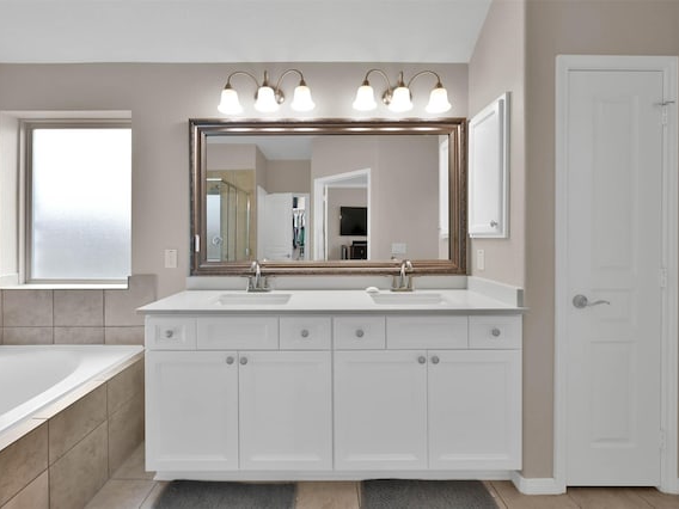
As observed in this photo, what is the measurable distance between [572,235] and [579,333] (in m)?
0.44

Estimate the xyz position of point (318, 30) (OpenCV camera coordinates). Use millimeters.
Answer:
(-117, -1238, 2375)

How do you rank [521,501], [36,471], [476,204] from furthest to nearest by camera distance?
[476,204] > [521,501] > [36,471]

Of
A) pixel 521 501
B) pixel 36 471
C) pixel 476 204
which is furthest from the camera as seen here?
pixel 476 204

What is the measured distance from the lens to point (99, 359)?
227 centimetres

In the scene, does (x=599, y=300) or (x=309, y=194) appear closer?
(x=599, y=300)

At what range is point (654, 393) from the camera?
77.1 inches

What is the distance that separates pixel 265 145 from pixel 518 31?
1436 mm

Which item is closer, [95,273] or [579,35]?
[579,35]

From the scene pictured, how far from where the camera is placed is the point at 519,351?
6.40ft

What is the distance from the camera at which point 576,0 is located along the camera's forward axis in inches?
76.7

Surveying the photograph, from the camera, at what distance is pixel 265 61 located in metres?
2.53

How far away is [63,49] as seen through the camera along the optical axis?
7.99ft

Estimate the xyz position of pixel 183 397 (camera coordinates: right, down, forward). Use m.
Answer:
(-0.70, 0.64, 1.93)

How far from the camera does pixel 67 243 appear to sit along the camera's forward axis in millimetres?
2734

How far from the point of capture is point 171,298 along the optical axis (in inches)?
89.3

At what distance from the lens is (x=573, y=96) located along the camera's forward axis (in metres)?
1.95

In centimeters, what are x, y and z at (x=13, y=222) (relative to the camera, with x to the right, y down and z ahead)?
(-201, -20, 263)

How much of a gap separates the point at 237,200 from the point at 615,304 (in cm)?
202

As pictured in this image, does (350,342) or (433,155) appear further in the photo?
(433,155)

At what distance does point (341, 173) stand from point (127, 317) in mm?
1542

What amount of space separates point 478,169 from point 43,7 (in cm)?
248

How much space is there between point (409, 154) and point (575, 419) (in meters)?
1.62
